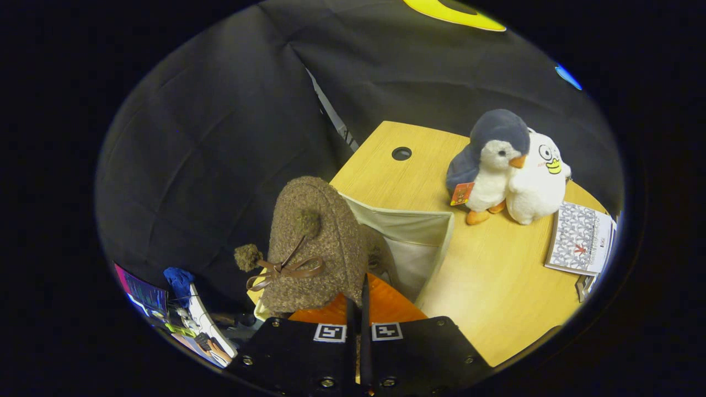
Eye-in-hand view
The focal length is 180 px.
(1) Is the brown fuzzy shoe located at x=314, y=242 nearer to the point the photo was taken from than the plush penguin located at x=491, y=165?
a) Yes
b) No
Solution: a
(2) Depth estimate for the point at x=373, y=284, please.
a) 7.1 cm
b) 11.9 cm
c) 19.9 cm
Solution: b
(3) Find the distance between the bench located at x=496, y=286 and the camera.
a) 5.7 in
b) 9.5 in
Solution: b
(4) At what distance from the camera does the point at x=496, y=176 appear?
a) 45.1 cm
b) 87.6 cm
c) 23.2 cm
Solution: c
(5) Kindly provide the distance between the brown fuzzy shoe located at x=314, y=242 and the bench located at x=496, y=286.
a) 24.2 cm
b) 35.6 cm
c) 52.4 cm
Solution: b
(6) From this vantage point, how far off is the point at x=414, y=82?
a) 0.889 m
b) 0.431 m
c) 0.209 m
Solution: b
